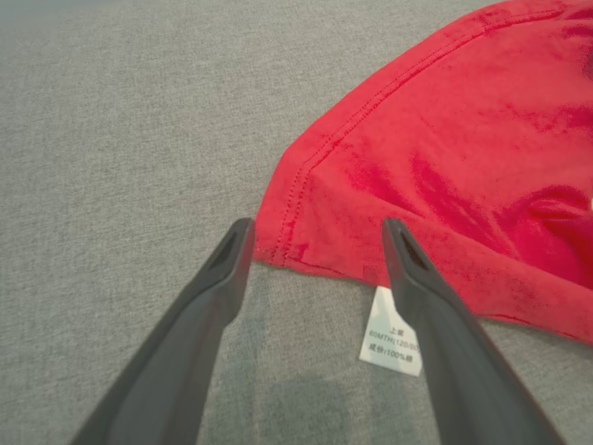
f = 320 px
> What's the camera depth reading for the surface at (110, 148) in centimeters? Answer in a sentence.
The distance between the lens and the surface at (110, 148) is 17.8 cm.
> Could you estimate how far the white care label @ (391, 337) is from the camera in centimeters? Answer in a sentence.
The distance from the camera to the white care label @ (391, 337) comes out to 13.4 cm.
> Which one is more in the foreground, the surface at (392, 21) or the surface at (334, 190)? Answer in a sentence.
Of the surface at (392, 21) and the surface at (334, 190), the one in front from the camera's view is the surface at (334, 190).
